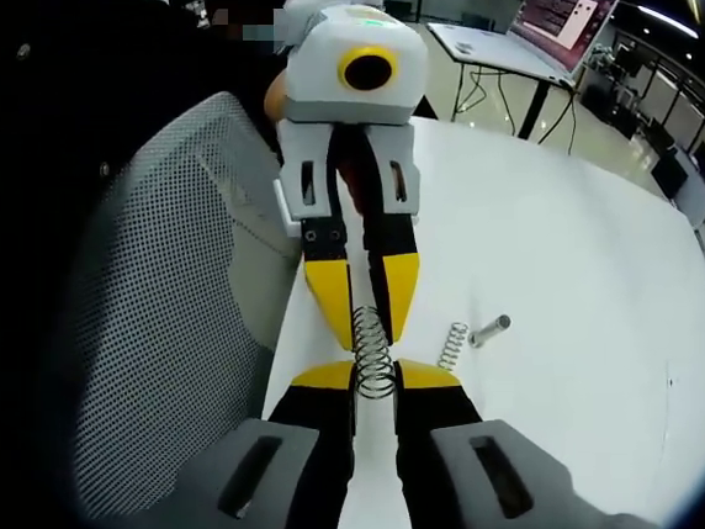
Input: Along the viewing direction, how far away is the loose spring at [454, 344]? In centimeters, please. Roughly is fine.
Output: Approx. 22 centimeters.
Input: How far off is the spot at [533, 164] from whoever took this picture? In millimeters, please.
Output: Approx. 354 millimeters.
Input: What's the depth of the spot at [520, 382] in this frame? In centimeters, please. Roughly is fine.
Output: Approx. 19 centimeters.
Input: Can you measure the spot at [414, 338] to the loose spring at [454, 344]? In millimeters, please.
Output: Approx. 38 millimeters.
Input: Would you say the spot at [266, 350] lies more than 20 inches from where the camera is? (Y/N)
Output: N.
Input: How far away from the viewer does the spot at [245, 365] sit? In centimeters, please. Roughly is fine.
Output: Approx. 23 centimeters.
